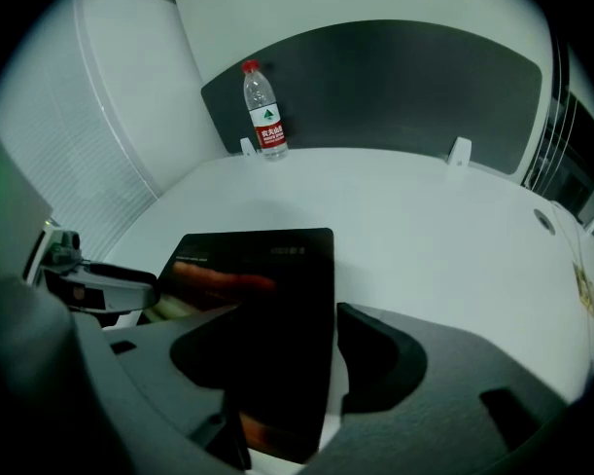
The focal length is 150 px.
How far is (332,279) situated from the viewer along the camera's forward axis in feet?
0.412

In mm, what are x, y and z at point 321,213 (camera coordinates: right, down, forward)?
(30, -30, 179)

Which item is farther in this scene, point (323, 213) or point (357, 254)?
point (323, 213)

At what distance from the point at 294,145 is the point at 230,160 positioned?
240 mm

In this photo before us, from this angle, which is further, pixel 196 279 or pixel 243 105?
pixel 243 105

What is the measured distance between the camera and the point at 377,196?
17.7 cm

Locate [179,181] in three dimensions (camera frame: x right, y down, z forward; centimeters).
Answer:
(-48.3, -22.7, 47.8)

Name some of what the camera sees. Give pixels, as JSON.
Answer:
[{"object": "dark partition panel", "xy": [399, 84]}]

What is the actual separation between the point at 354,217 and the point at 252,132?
37.5cm

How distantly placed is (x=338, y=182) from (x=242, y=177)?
0.717 ft

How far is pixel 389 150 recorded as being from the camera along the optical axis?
25.1 centimetres

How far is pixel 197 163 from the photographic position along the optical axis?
21.59 inches

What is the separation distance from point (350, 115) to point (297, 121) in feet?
0.392

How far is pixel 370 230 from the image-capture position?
14.8 centimetres

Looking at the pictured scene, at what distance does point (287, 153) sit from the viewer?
32.5cm

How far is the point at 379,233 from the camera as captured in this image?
0.143 m

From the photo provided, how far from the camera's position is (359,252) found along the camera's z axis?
136 mm

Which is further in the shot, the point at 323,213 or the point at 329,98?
the point at 329,98
